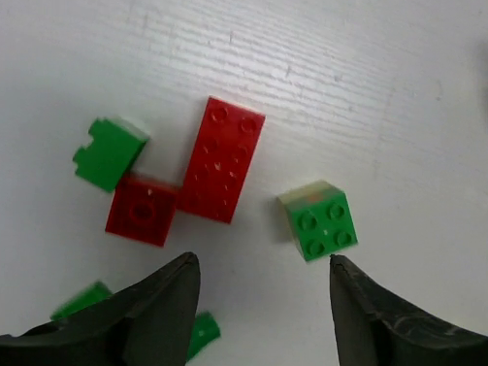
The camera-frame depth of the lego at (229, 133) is 8 inches.
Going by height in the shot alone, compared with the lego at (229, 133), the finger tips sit lower.
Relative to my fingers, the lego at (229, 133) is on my left.
